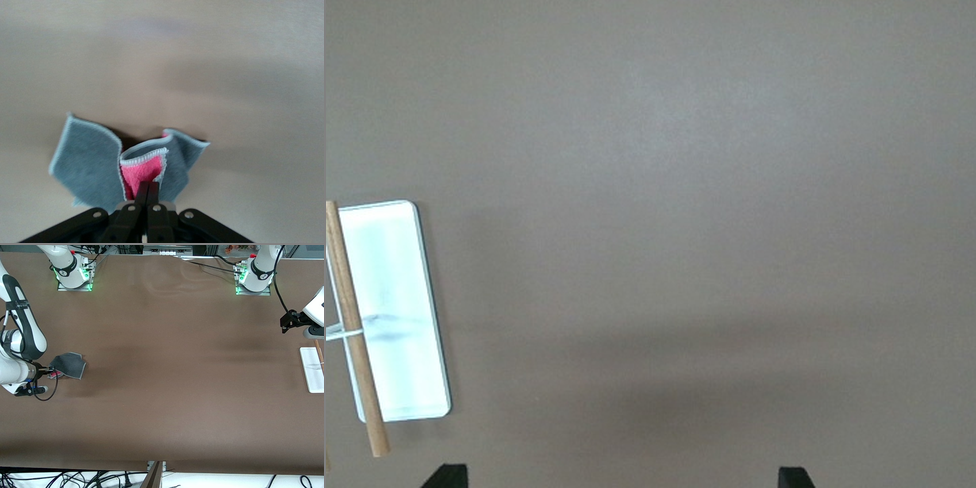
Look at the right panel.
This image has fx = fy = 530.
In the real scene, the rack @ (391,307) and the spot at (663,184) are separated by 32.1 cm, point to point.
Measured point to point, the spot at (384,190) and the spot at (400,209) are 2.8 cm apart.
The spot at (384,190) is at a depth of 55.9 cm.
The camera is separated from the rack @ (391,307) by 56.5 cm.
